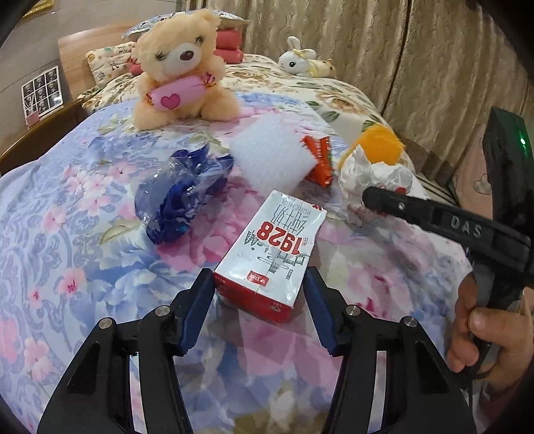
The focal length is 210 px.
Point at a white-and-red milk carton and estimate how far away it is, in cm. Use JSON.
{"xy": [270, 254], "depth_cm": 10.7}
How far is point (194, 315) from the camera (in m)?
0.079
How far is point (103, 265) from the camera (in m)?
0.128
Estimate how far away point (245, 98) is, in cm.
41.6
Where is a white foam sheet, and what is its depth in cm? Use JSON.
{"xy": [274, 152], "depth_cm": 16.5}
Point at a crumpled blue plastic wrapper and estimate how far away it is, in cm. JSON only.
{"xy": [182, 197], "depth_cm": 13.3}
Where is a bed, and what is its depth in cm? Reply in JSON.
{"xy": [83, 214], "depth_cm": 15.8}
